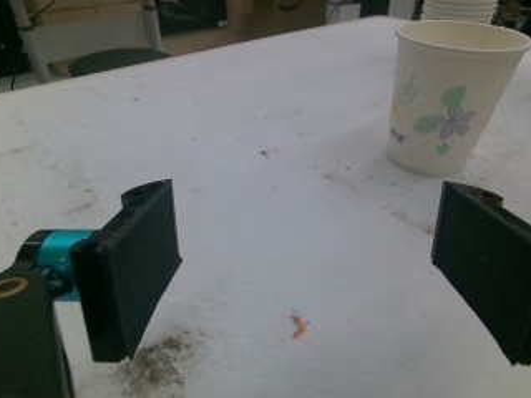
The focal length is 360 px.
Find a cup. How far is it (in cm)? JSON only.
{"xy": [458, 57], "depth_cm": 18.6}
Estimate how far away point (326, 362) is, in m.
0.132
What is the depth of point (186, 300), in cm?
15.3
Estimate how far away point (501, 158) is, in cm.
25.5
